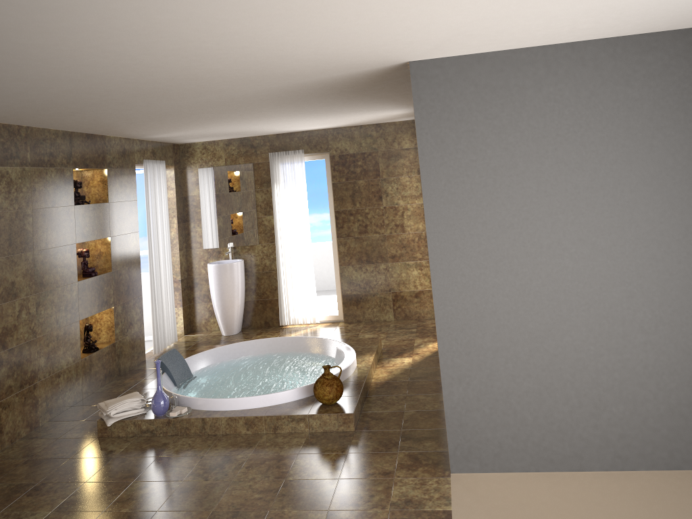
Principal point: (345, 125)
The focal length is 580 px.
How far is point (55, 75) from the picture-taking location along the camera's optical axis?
127 inches

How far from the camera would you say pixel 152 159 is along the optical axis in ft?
23.6

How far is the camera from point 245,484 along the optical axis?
356 cm

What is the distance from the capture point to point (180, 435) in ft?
14.4

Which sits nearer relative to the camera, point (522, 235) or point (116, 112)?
point (522, 235)

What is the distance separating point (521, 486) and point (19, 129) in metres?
4.56

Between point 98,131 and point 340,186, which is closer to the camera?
point 98,131

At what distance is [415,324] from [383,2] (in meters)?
5.49

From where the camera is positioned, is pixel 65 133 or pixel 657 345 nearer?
pixel 657 345

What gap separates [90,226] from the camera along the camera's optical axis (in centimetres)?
578

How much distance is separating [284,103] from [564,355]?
2.90 m

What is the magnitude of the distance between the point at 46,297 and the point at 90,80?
2.62m

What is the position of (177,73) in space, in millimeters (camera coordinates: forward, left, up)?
(3476, 1004, 305)

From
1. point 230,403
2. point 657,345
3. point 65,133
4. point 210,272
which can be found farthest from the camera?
point 210,272

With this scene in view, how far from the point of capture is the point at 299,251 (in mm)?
7570

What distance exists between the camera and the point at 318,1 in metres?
2.34

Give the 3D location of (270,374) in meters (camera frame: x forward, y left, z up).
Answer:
(5.38, 0.69, -2.30)

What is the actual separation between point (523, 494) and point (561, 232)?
56.8 inches

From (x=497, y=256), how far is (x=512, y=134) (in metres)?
0.75

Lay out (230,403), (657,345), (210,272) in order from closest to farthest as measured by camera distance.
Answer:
(657,345)
(230,403)
(210,272)

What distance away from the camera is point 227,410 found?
14.6 ft

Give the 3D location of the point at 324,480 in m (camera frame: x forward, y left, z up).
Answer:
(3.53, 0.13, -2.14)

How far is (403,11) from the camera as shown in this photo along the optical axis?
259 centimetres
